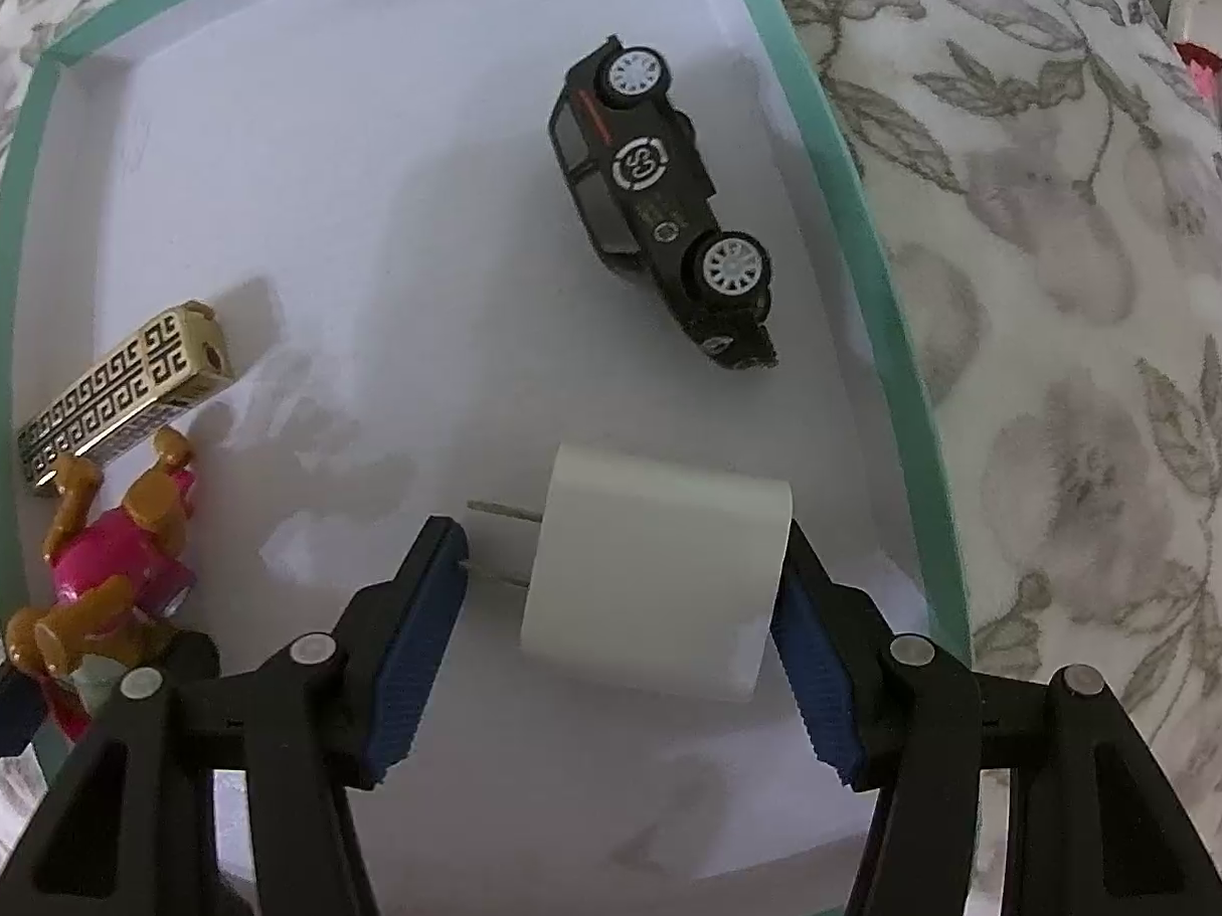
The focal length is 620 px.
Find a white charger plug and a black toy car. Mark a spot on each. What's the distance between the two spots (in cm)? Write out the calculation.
White charger plug: at (656, 564), depth ~ 10.0 cm
Black toy car: at (656, 192), depth ~ 10.9 cm
Offset in the image plane ~ 6.5 cm
Depth offset = 10.9 - 10.0 = 0.9 cm
Distance = sqrt(offset in the image plane**2 + depth offset**2) = sqrt(6.5**2 + 0.9**2) = 6.6 cm
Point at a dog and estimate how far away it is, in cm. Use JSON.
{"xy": [123, 544], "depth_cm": 10.1}
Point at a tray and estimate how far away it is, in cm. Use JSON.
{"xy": [797, 61], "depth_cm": 11.8}
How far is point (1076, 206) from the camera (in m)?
0.143
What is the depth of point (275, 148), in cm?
14.7
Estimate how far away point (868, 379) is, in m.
0.124
